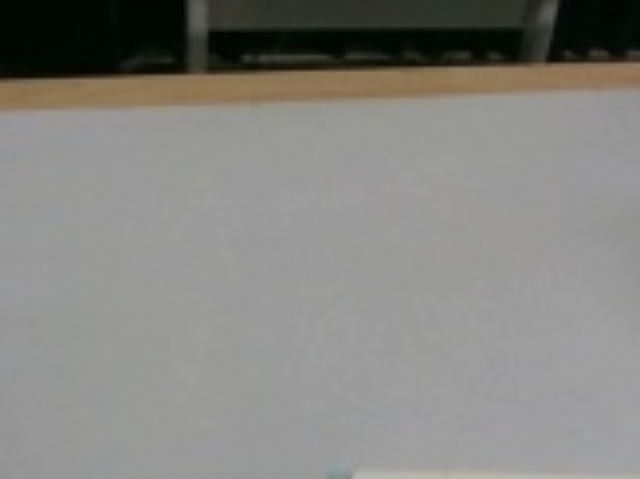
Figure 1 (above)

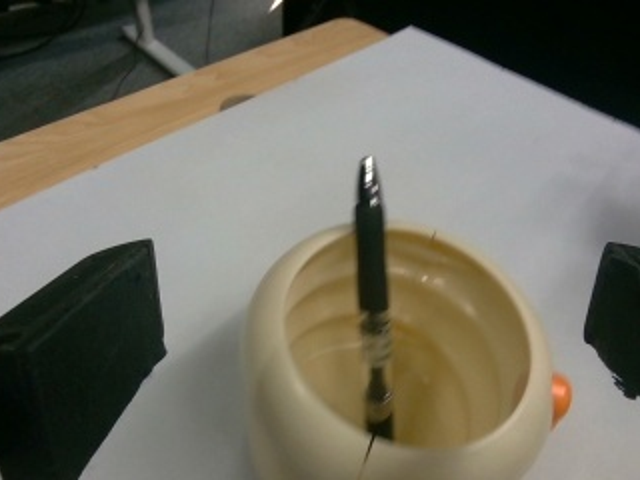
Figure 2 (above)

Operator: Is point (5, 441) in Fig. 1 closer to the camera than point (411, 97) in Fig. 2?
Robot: Yes.
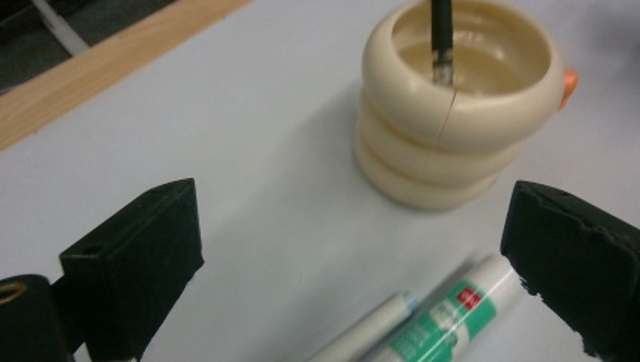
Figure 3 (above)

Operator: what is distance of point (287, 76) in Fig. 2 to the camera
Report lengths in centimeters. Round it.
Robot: 46
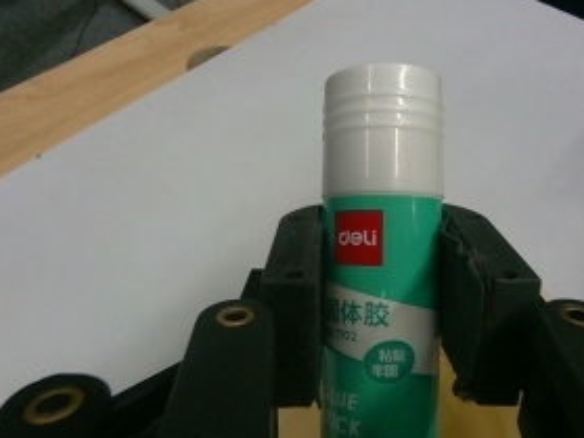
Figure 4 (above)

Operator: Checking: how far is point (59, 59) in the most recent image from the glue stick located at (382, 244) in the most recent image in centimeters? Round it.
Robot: 155
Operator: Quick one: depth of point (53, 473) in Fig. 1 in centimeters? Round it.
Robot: 22
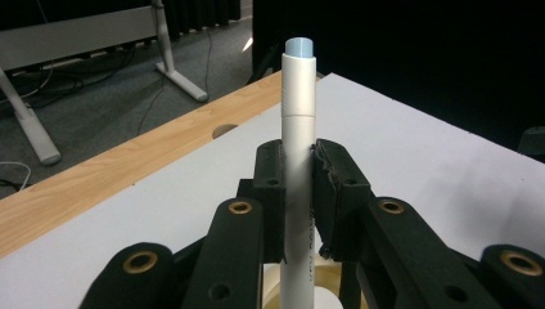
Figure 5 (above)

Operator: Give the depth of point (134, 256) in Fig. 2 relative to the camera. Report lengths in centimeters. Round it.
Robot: 8
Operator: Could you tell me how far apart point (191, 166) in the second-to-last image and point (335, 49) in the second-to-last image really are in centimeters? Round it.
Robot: 16
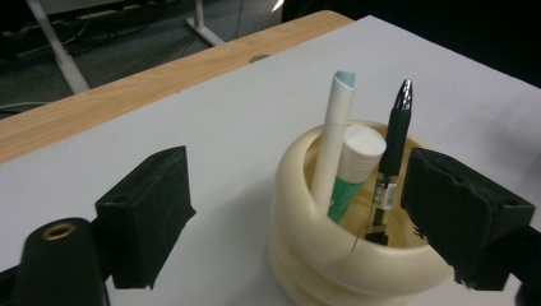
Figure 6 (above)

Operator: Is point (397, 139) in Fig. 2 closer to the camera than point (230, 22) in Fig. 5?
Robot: Yes.
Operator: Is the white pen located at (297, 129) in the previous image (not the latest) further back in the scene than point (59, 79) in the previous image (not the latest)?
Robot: No.
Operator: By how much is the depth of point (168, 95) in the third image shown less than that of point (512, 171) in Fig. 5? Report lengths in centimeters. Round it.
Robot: 8
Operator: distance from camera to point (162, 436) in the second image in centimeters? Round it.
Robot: 20
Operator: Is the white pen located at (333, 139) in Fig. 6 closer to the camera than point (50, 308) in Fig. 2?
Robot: No.
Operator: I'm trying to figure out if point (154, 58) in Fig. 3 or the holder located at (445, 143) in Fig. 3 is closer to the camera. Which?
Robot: holder located at (445, 143) in Fig. 3
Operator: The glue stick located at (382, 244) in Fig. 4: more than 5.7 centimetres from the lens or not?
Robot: Yes.
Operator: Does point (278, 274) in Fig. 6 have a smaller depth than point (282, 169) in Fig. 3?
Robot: Yes.
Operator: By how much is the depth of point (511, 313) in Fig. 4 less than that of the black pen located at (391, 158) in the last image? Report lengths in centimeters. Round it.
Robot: 9
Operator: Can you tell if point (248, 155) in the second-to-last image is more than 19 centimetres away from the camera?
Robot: Yes.
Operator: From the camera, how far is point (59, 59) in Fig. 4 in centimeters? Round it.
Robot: 140
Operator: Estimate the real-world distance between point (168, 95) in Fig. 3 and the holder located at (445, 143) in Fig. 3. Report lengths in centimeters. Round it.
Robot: 24
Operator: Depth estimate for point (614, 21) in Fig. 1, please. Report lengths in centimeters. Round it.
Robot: 249
